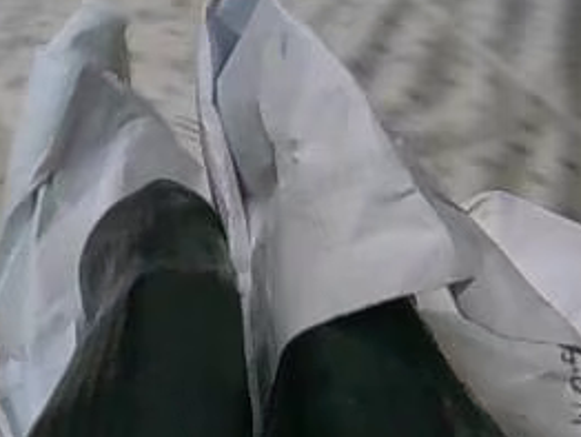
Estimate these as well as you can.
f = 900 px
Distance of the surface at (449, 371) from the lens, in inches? The depth is 2.6in.
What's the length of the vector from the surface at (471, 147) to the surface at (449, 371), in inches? It comes to 9.7in.
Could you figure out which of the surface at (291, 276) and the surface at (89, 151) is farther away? The surface at (89, 151) is further.
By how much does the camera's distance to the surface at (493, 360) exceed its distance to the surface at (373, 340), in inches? My estimate is 1.0in.
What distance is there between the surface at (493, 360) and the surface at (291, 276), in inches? roughly 1.1in
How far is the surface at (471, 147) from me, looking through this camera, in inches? That's 12.1in.
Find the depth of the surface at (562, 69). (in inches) Roughly 13.8in from the viewpoint.
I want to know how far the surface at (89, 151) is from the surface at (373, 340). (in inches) roughly 2.1in
